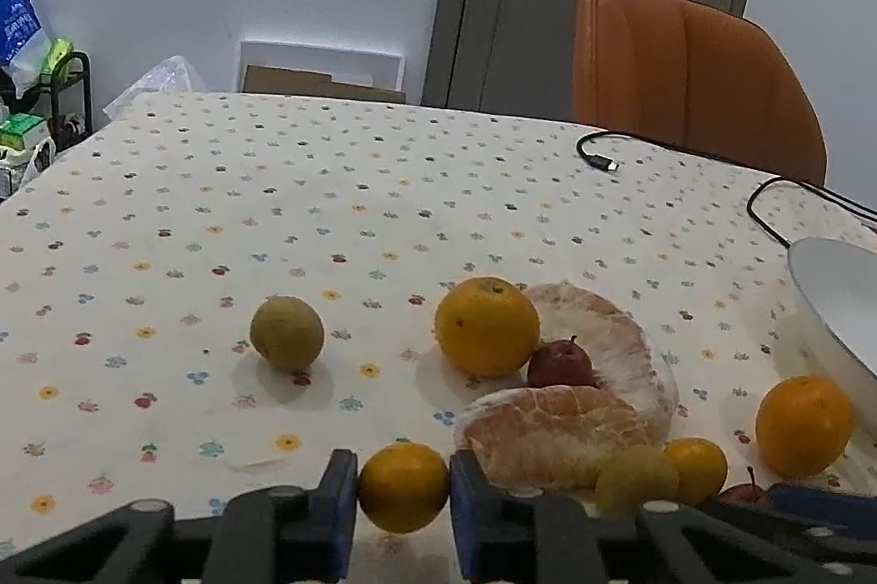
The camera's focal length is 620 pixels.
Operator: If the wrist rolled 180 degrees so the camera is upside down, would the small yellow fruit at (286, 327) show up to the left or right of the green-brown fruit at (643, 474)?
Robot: right
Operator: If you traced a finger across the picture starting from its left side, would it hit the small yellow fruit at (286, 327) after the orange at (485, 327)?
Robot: no
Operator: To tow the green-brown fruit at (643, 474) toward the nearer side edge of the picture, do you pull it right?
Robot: yes
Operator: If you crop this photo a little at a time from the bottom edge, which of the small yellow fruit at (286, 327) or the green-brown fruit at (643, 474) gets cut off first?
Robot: the green-brown fruit
